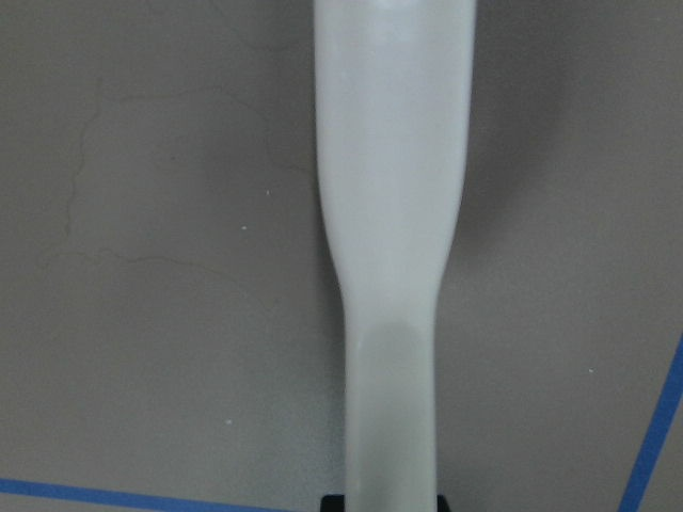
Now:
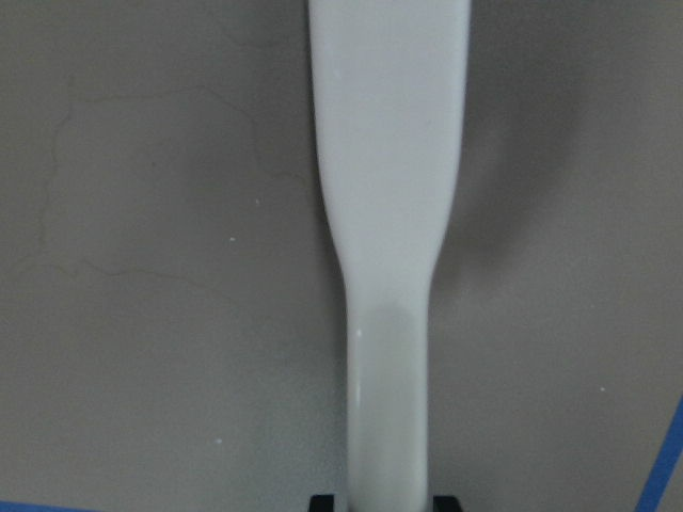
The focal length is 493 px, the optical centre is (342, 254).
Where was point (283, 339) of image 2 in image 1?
[290, 323]
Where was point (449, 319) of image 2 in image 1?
[445, 303]
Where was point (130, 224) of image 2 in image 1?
[150, 214]
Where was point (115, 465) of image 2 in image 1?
[130, 446]
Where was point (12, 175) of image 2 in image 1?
[42, 168]
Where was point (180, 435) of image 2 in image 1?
[192, 416]
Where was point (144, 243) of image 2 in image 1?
[162, 232]
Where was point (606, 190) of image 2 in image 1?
[589, 181]
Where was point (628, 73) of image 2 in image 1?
[605, 73]
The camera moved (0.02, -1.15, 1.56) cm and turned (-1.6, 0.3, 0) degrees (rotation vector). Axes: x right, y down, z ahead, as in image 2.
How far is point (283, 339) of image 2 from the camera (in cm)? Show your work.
Same point in image 1: (290, 323)
Lens distortion: small
With the camera's turn undone = (290, 323) rotated by (1.6, -0.3, 0) degrees = (288, 309)
Parallax in y = 309 − 339 = -30 px
Pixels from centre = 309 − 254 = 55 px
Depth = (focal length × move down − pixels from centre × move ahead) / parallax = (493 × (-1.15) − 55 × 1.56) / (-30) = (-566.95 − 85.8) / (-30) = -652.75 / (-30) = 21.8 cm
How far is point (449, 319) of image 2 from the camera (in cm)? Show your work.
Same point in image 1: (445, 303)
Lens distortion: small
With the camera's turn undone = (445, 303) rotated by (1.6, -0.3, 0) degrees = (442, 289)
Parallax in y = 289 − 319 = -30 px
Pixels from centre = 289 − 254 = 35 px
Depth = (focal length × move down − pixels from centre × move ahead) / parallax = (493 × (-1.15) − 35 × 1.56) / (-30) = (-566.95 − 54.6) / (-30) = -621.55 / (-30) = 20.7 cm
